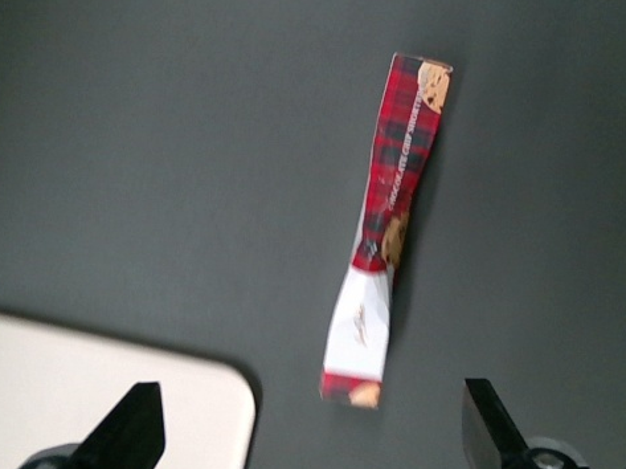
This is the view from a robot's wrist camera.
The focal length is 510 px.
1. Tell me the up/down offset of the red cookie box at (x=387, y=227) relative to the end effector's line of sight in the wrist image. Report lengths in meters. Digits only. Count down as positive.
-0.009
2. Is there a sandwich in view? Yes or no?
No
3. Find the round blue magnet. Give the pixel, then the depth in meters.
Round blue magnet not found
